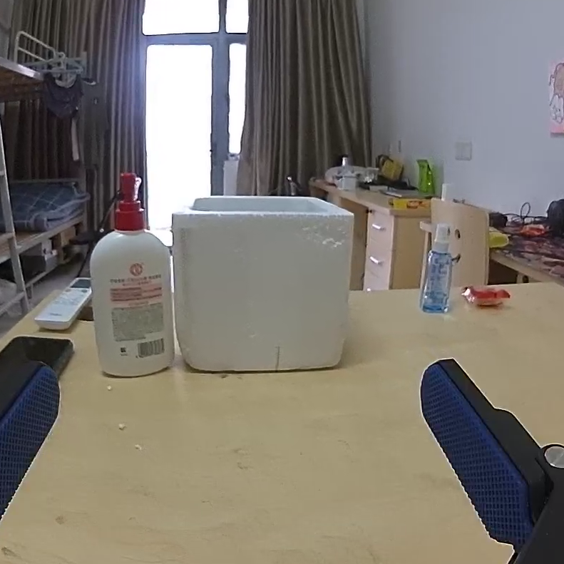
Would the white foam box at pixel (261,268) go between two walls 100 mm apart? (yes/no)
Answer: no
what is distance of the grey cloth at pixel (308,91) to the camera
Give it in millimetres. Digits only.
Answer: 3685
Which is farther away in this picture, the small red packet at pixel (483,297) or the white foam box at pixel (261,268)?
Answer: small red packet
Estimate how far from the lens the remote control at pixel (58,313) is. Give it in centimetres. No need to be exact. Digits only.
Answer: 52
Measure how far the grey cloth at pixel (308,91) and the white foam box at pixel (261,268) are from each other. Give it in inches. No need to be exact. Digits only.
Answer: 141
